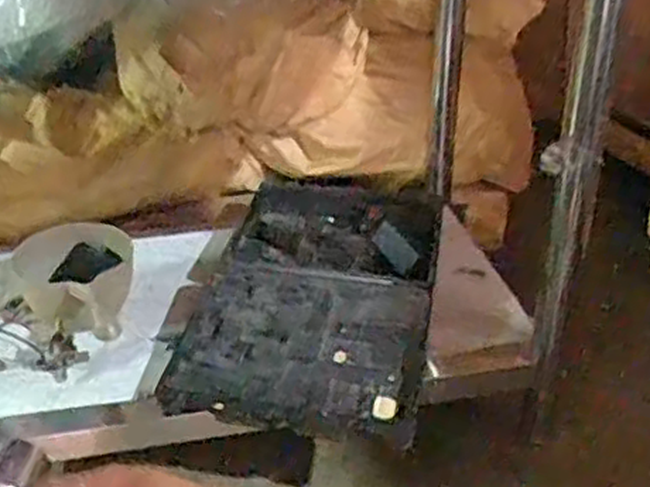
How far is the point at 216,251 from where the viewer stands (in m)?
1.29

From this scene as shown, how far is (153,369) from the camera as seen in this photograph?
3.498 feet

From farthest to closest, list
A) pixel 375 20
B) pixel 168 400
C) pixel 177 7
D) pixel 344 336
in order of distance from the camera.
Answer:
pixel 375 20, pixel 177 7, pixel 344 336, pixel 168 400

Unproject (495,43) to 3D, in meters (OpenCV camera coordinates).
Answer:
(0.334, -0.395, 1.597)

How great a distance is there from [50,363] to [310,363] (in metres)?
0.34

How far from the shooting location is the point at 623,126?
155.8cm

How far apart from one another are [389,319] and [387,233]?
0.16m

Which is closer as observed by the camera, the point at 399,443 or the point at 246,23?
the point at 399,443

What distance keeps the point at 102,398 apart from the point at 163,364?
0.310 feet

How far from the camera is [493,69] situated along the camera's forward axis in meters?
1.64

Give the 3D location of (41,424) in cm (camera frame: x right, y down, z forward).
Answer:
(-35.1, 22.4, 98.5)

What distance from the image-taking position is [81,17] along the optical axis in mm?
1256

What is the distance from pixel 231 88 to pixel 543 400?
26.22 inches

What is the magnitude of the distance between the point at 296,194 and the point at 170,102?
268 millimetres

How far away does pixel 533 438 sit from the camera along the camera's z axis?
106.0 cm

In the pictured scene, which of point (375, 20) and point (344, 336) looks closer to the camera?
point (344, 336)

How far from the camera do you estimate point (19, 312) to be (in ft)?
3.74

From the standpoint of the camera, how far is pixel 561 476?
1.07 metres

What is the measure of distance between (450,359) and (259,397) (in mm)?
254

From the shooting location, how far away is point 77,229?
3.869ft

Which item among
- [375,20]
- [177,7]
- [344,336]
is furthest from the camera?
[375,20]

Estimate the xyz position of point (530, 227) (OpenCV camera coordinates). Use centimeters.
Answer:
(38.1, -2.9, 150.9)
